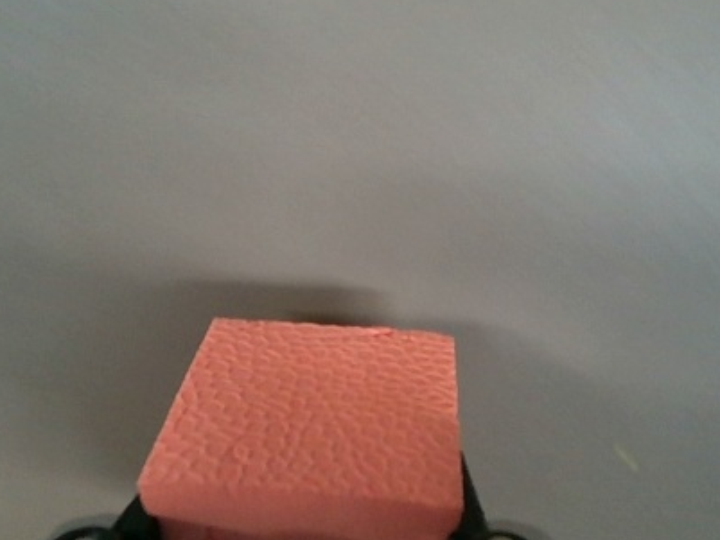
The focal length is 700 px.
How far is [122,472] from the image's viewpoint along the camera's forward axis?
0.713 ft

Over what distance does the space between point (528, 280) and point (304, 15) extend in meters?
0.098

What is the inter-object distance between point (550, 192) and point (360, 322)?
0.066 metres

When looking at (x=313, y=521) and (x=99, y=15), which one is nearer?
(x=313, y=521)

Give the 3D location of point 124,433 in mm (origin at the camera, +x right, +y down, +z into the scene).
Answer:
(-72, 50, 214)

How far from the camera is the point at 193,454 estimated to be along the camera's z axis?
12.8 cm

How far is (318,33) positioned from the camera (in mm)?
185

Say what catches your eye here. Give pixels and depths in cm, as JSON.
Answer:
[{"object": "orange block", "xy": [304, 433], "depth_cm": 13.4}]

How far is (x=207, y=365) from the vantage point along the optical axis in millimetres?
155

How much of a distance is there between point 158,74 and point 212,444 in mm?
106

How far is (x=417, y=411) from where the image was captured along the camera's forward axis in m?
0.142

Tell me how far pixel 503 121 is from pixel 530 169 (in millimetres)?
16

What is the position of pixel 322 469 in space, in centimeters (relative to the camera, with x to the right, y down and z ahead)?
(-0.7, 3.6, 12.6)

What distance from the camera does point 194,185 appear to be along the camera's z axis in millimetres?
195

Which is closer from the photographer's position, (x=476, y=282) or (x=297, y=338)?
(x=297, y=338)

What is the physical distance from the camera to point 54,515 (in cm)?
22.1

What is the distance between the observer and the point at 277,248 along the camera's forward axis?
200mm
